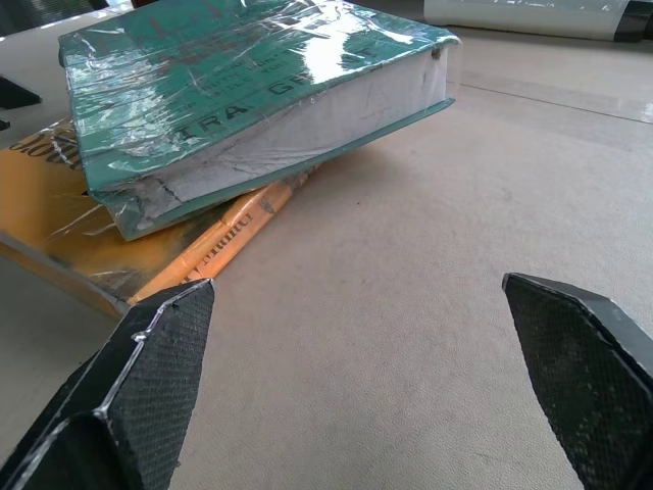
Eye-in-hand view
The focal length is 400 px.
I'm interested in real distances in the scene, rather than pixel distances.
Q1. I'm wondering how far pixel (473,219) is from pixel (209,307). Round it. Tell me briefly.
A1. Close to 0.13 m.

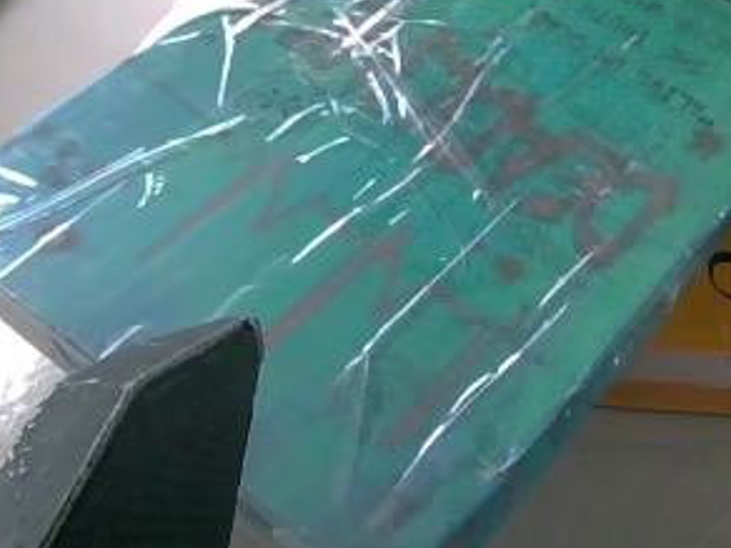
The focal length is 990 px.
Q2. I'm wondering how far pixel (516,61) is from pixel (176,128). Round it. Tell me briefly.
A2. Close to 0.08 m.

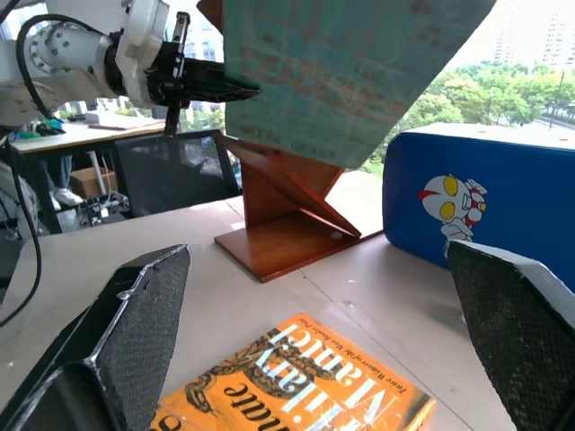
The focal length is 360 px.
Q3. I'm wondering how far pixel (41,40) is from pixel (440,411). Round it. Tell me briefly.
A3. Close to 0.48 m.

